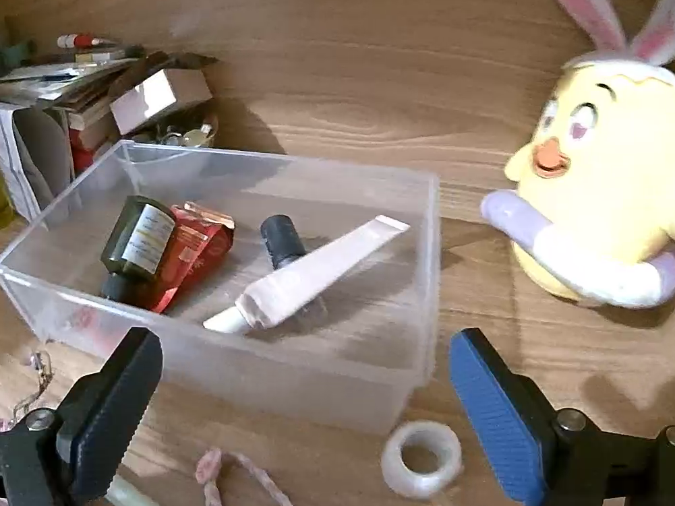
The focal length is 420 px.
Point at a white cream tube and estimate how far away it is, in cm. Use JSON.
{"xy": [317, 273], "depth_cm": 26.5}
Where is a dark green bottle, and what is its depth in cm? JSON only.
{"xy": [138, 240], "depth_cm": 26.6}
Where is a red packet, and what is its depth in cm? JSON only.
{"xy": [202, 242], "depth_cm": 29.8}
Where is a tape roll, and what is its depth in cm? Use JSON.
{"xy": [421, 459], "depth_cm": 19.4}
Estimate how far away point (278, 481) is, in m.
0.191
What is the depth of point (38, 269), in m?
0.246
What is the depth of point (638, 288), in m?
0.181
